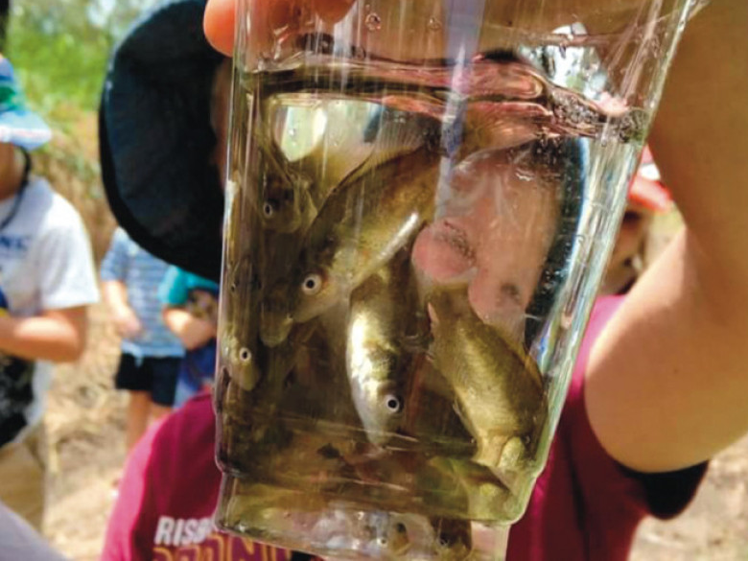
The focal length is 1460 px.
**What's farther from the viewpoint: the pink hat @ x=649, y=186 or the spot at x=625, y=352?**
pink hat @ x=649, y=186

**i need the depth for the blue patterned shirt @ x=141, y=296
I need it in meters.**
4.65

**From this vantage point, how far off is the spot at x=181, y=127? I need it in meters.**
2.71

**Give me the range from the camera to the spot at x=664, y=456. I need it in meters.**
2.44

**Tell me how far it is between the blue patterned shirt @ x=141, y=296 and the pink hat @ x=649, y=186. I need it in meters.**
1.74

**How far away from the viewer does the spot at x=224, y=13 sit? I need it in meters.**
2.01

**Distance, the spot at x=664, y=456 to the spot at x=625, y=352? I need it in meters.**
0.18

